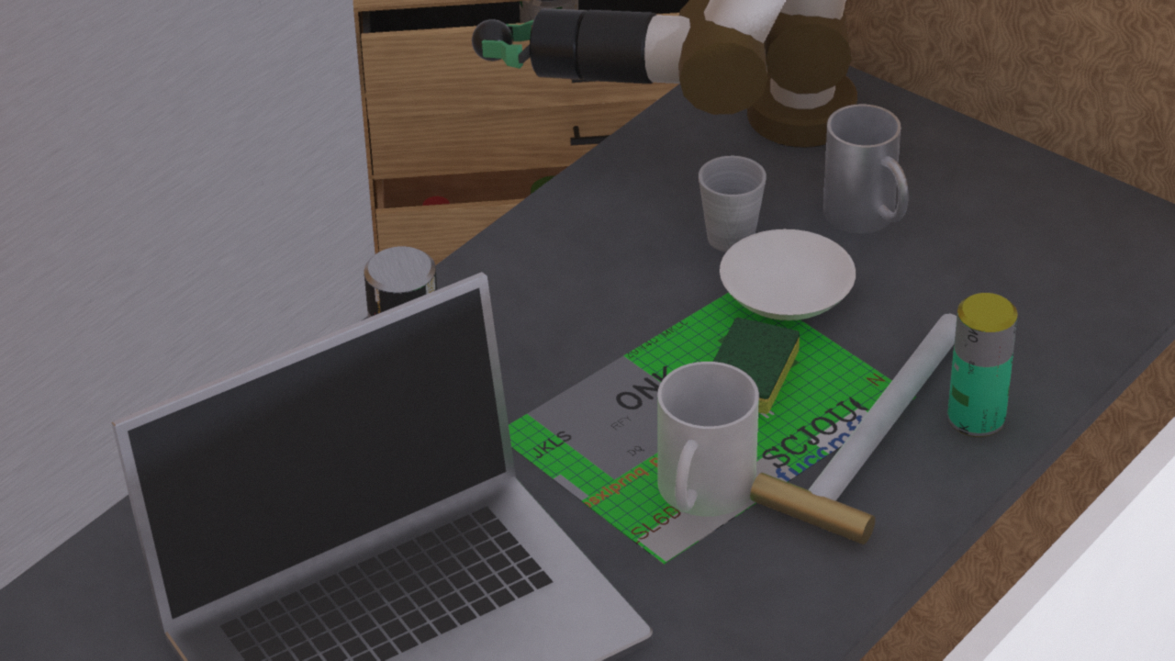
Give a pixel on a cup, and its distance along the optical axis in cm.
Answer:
(731, 198), 258.9 cm

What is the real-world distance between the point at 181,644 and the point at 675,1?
63.43 inches

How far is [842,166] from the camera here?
2620mm

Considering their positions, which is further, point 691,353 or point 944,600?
point 944,600

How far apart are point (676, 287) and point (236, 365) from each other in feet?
4.805

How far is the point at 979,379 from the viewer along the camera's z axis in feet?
7.816

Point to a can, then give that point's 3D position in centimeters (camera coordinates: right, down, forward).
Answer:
(981,364), at (35.1, 3.1, 237.1)

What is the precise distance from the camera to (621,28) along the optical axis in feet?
8.764

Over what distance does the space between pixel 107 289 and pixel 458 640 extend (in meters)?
1.971

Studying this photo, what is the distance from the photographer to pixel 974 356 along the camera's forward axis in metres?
2.368

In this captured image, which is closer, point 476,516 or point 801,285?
point 476,516

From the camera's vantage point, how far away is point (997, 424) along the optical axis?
7.953 ft

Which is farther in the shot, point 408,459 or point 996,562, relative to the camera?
point 996,562

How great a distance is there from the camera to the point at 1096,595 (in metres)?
1.810

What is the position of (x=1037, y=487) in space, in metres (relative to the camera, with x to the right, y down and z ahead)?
(0.515, 0.180, 3.047)

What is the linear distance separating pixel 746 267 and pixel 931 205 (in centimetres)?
22.4

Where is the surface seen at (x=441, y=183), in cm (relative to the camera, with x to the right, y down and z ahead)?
(-20.6, -20.8, 374.9)

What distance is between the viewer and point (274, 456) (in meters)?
2.233

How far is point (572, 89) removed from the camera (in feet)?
11.382
